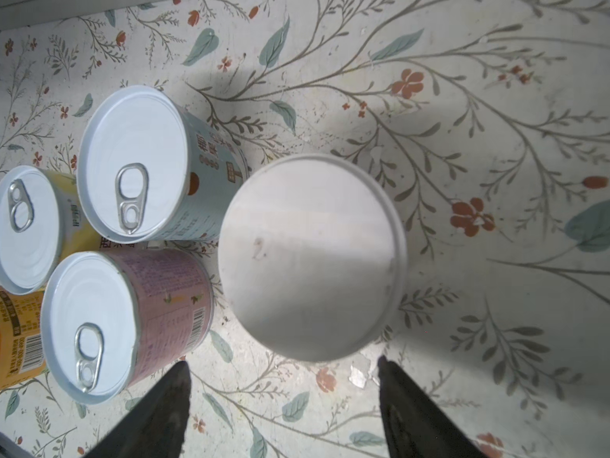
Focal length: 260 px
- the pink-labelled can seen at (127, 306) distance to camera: 13 cm.
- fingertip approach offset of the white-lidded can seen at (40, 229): 8 cm.
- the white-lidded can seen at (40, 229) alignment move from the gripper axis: Left 15 cm, up 2 cm.
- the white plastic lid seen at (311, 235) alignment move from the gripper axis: Right 1 cm, up 5 cm.
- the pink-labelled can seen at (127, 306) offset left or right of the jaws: Left 8 cm.
